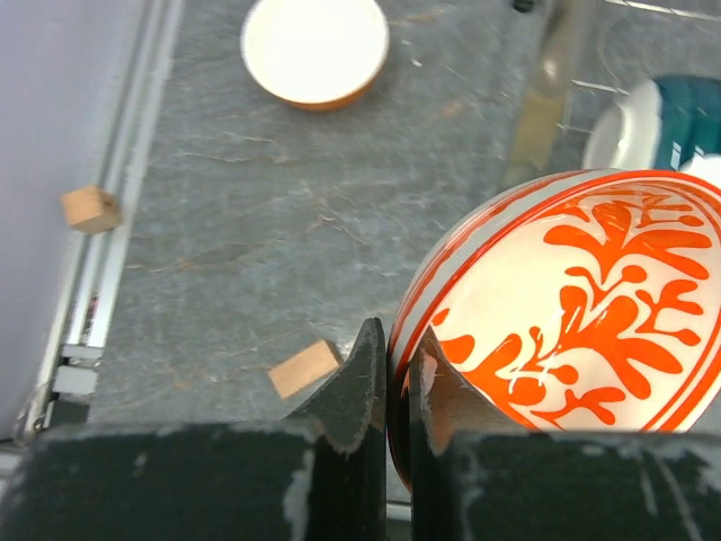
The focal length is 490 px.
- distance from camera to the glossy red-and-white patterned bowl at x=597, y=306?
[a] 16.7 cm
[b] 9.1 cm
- [a]
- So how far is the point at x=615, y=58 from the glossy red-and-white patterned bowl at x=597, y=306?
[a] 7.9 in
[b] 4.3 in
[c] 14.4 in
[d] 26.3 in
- [c]
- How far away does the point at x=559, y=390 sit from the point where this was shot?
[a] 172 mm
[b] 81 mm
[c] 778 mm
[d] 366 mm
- [a]
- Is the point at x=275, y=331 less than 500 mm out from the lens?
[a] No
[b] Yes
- [b]
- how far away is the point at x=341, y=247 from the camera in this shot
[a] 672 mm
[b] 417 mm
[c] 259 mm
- [b]
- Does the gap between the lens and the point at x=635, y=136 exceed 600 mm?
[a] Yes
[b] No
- [b]
